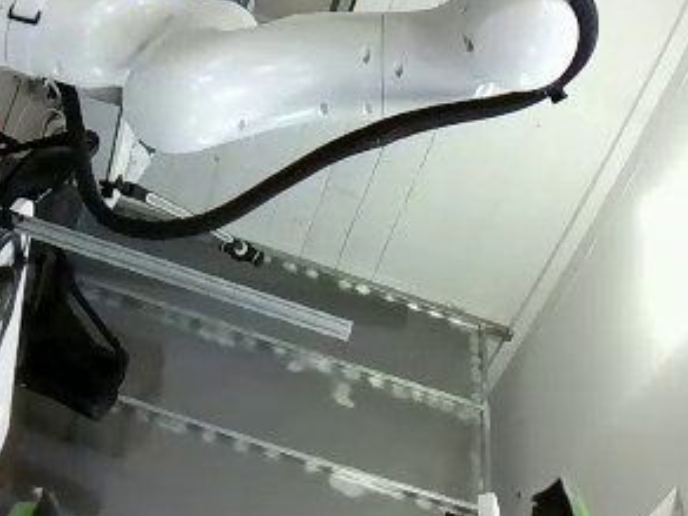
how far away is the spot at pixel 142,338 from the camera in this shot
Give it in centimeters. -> That's 358.3 cm.
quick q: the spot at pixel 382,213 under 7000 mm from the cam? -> yes
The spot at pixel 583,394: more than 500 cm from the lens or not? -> no
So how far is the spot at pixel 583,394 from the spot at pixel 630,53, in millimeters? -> Roughly 1460 mm.
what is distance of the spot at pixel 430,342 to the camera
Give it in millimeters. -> Its depth is about 4214 mm.
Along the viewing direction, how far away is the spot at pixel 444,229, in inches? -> Close to 158.8 in.
